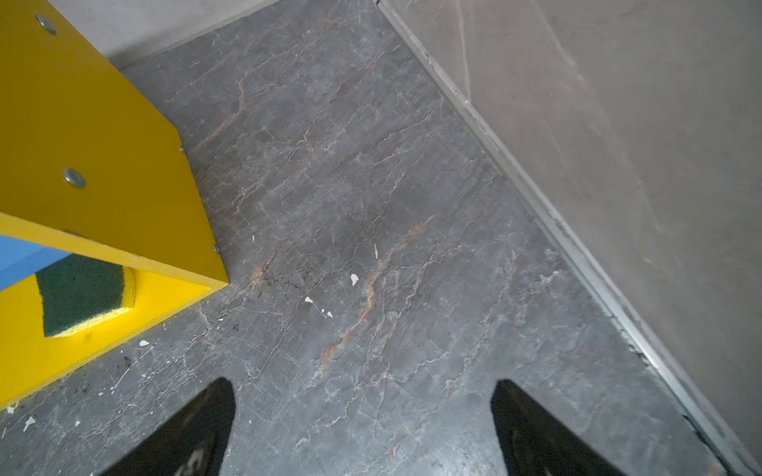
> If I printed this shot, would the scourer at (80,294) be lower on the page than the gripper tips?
No.
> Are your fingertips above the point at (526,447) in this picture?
Yes.
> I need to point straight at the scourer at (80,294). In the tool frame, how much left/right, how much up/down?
Left 248 millimeters and down 60 millimeters.
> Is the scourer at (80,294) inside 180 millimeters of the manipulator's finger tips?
No.
